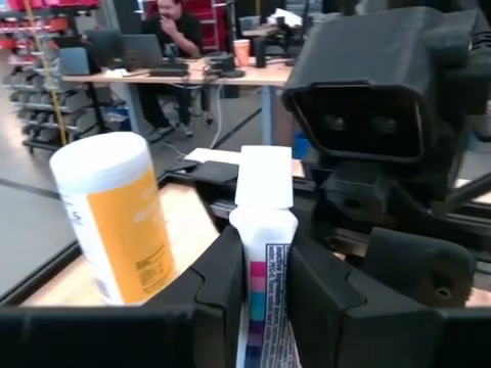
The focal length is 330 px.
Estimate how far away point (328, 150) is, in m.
0.143
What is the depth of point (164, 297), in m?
0.063
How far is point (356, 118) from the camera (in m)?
0.124
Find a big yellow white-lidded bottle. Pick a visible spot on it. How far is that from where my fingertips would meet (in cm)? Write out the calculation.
Where the fingertips would meet: pixel (262, 245), depth ≈ 11.0 cm
Big yellow white-lidded bottle: pixel (112, 225), depth ≈ 36.6 cm
Forward = object depth - fingertip depth = 36.6 - 11.0 = 25.6 cm
Right of the fingertips ≈ -14.2 cm
Down from the fingertips ≈ 2.3 cm
Distance = sqrt(forward^2 + right^2 + down^2) = sqrt(25.6^2 + (-14.2)^2 + 2.3^2) = 29.4 cm
